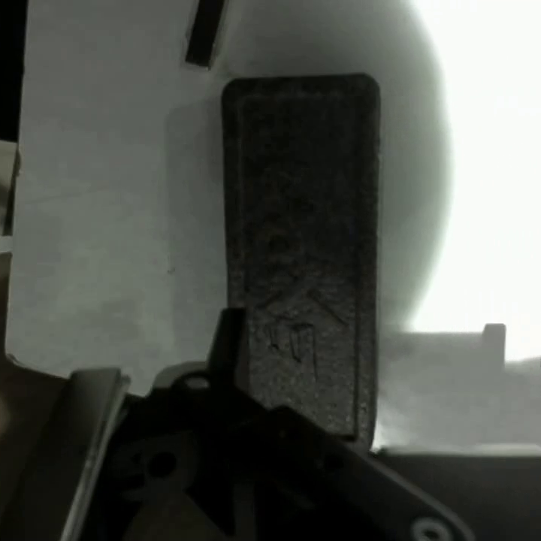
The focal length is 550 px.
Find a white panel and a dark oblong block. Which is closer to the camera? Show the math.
White panel: pixel (98, 256), depth ~ 22.1 cm
Dark oblong block: pixel (301, 226), depth ~ 17.6 cm
Compare the depths: 17.6 < 22.1
Closer to the camera: dark oblong block
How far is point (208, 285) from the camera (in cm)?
21.5
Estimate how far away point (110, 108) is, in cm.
21.1
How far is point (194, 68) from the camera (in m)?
0.203
